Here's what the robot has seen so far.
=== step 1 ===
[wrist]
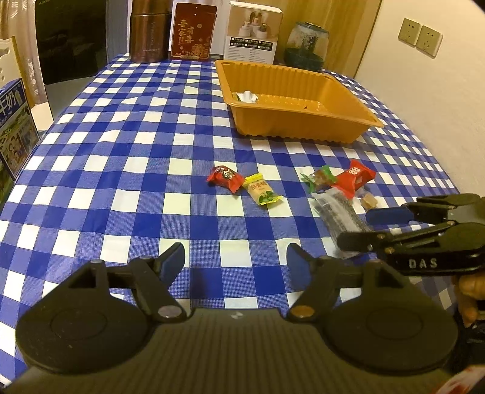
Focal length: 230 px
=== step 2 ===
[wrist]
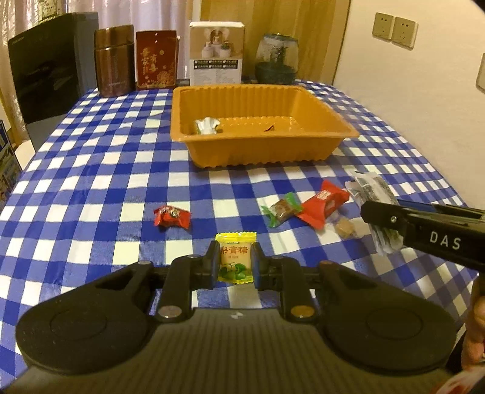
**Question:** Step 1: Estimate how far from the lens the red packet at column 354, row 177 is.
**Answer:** Maybe 26.4 centimetres.

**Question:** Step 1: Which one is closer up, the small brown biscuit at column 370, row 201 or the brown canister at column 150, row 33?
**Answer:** Going with the small brown biscuit.

